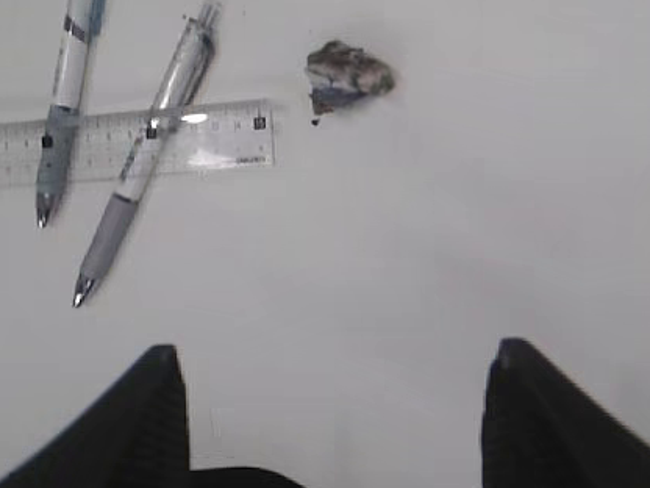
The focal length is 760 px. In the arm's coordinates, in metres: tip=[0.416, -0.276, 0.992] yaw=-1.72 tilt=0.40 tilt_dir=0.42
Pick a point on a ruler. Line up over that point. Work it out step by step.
Ruler: pixel (225, 135)
Going straight down, the gripper lands at: (430, 220)
Error right in the image ≈ -0.089 m
Error up in the image ≈ 0.036 m
Image right, in the arm's axes = (cos(yaw), sin(yaw)) = (cos(-1.72), sin(-1.72)) = (-0.149, -0.989)
Image up, in the arm's axes = (-sin(yaw), cos(yaw)) = (0.989, -0.149)
Move = error right × image right + error up × image up = -0.089 × (-0.149, -0.989) + 0.036 × (0.989, -0.149) = (0.049, 0.083) m
New position = tip + move = (0.416, -0.276) + (0.049, 0.083) = (0.465, -0.193) m
Distance to move = √(0.049² + 0.083²) = 0.096 m
Lined up before the move (within 0.02 m)? 0.096 ≥ 0.02, so no
